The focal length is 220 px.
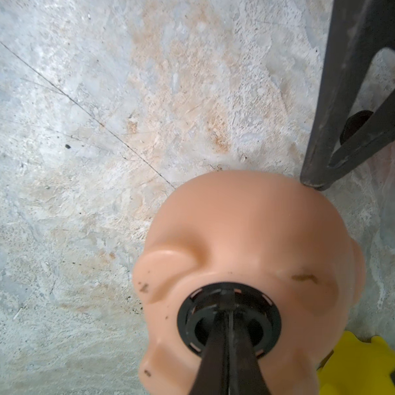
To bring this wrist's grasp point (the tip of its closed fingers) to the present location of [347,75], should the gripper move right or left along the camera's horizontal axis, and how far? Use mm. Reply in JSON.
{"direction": "right", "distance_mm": 36}

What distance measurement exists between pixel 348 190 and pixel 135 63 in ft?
0.634

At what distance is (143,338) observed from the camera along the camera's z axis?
21.2 cm

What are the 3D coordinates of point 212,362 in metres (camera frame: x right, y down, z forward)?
(0.005, 0.047, 0.068)

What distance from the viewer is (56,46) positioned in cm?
14.4

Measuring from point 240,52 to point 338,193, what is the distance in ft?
0.447

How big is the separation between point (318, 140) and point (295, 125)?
8.8 centimetres

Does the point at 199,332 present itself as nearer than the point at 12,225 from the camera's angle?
Yes

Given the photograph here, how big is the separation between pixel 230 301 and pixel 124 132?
0.125 metres

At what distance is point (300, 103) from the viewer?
16.1 cm

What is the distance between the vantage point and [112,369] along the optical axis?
220mm

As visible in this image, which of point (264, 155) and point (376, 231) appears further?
point (376, 231)

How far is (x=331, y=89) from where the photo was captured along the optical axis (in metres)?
0.072

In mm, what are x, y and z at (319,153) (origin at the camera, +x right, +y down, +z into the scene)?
(53, -18, 91)

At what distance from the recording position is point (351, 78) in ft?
0.219

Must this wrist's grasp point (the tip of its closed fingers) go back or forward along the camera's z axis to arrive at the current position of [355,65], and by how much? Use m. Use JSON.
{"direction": "back", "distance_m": 0.031}

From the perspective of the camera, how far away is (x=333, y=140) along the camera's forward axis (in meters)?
0.085

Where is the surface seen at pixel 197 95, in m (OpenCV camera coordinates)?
(0.001, -0.066, 0.156)

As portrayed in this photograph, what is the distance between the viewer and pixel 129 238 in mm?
183

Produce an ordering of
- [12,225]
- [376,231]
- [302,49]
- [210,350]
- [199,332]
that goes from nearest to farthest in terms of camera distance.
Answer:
[210,350] → [199,332] → [302,49] → [12,225] → [376,231]

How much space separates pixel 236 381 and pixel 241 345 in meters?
0.011

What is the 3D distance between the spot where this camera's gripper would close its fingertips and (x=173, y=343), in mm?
27

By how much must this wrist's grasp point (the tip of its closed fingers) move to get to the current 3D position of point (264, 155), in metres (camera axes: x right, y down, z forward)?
(0.041, -0.081, 0.075)

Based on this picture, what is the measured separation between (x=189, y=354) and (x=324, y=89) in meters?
0.116

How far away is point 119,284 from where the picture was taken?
0.194 m

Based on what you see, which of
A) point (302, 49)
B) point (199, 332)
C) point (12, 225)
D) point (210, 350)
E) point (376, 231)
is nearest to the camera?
point (210, 350)

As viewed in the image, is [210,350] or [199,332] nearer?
[210,350]
